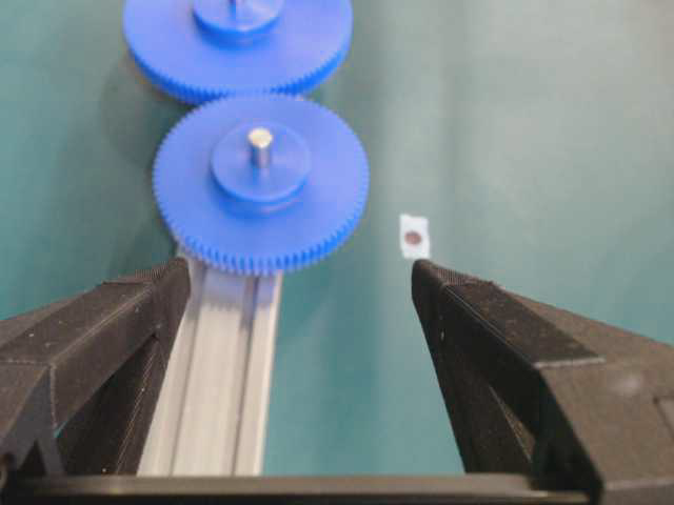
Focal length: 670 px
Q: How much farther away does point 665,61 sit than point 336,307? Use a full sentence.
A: Along the viewing axis, point 665,61 lies beyond point 336,307 by 14.2 centimeters.
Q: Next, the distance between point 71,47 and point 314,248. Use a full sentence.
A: Taking depth into account, point 71,47 and point 314,248 are 28.4 centimeters apart.
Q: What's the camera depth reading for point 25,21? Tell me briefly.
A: The photo places point 25,21 at a depth of 52.4 centimeters.
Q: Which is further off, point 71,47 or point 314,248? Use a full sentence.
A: From the camera's viewpoint, the farther of point 71,47 and point 314,248 is point 71,47.
